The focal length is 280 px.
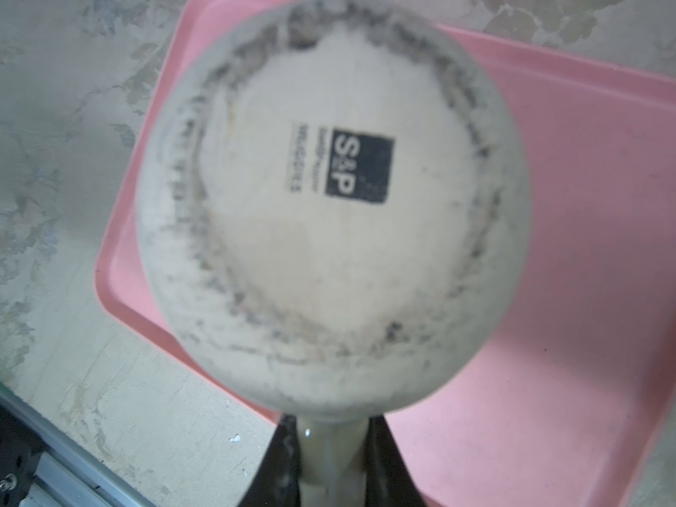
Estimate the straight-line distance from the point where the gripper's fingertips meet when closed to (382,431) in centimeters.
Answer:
3.3

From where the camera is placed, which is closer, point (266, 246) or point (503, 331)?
point (266, 246)

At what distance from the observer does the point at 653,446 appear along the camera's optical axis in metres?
0.162

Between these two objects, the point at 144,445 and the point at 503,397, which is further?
the point at 144,445

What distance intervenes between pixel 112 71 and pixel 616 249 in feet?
1.346

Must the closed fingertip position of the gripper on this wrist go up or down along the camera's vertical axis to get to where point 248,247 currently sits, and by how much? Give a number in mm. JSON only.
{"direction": "up", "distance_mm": 50}

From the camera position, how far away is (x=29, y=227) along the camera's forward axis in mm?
272

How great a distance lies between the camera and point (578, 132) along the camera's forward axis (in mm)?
173

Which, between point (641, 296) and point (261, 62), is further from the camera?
point (641, 296)

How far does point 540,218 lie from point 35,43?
0.479 m

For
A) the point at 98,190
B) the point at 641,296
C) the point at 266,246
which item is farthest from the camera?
the point at 98,190

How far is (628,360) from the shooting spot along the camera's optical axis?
0.163 m

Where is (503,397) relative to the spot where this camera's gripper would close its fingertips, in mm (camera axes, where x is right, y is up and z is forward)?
(104, -32, 81)

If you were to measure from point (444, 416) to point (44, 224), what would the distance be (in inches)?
15.06

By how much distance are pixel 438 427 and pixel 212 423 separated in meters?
0.167

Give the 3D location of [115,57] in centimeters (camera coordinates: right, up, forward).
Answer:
(-20.7, 17.1, 25.6)

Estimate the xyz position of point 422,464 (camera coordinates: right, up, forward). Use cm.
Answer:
(5.4, -12.6, 18.5)

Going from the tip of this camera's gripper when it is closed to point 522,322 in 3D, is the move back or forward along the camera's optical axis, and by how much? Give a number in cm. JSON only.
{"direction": "forward", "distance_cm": 8.0}

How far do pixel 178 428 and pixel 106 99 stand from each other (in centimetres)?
28.1

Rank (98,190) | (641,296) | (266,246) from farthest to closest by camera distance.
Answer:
(98,190), (641,296), (266,246)

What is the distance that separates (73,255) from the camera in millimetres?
258

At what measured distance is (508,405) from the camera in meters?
0.175

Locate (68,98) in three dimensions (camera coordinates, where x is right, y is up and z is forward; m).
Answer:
(-0.262, 0.141, 0.267)

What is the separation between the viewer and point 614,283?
0.166 m

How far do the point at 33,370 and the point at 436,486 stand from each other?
363 millimetres

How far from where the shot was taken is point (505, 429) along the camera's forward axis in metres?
0.175

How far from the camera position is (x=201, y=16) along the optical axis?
0.759ft
